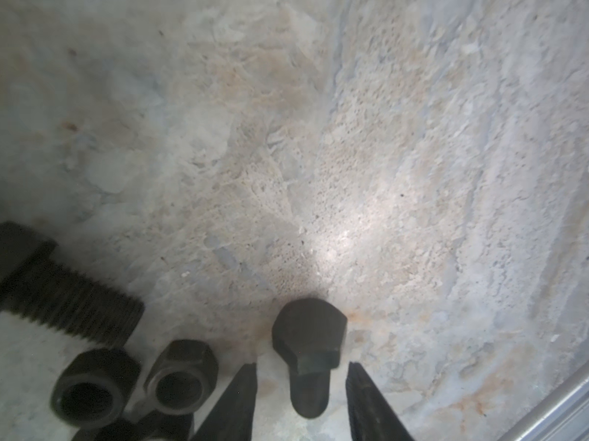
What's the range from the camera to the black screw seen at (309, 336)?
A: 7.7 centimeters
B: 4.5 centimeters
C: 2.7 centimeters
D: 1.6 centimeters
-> A
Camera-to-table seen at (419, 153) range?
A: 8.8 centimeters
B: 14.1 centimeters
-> A
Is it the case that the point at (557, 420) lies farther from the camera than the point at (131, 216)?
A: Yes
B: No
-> A
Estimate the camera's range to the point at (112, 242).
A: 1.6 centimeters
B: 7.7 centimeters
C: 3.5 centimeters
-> B
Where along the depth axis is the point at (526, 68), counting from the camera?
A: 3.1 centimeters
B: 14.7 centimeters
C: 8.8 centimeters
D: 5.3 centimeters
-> C
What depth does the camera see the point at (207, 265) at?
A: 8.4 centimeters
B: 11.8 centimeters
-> A
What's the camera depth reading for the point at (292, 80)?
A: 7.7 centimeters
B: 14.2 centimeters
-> A
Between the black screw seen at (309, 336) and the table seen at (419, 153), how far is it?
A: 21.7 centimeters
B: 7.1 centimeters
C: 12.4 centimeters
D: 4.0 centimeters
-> B
